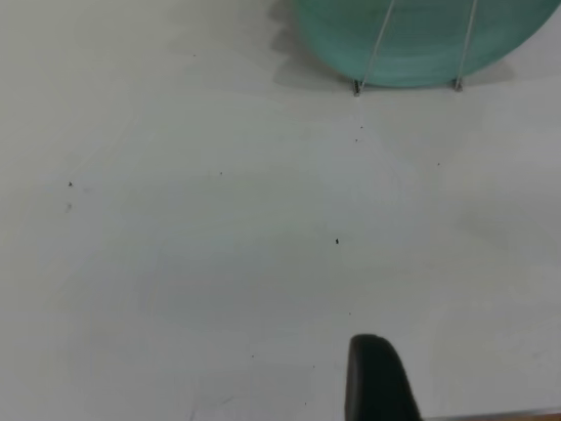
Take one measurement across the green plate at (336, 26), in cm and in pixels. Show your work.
Physical span ≈ 17.2 cm
Opposite edges: (301, 38), (527, 38)
Span in pixels = 527 - 301 = 226 px
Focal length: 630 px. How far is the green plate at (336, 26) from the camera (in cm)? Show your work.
Depth = focal length * physical span / span in pixels = 630 * 17.2 / 226 = 47.9 cm
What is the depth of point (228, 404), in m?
0.427
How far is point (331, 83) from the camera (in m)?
0.542
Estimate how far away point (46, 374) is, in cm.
44.1
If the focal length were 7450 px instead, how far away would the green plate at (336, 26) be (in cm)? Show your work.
Depth = focal length * physical span / span in pixels = 7450 * 17.2 / 226 = 567.0 cm
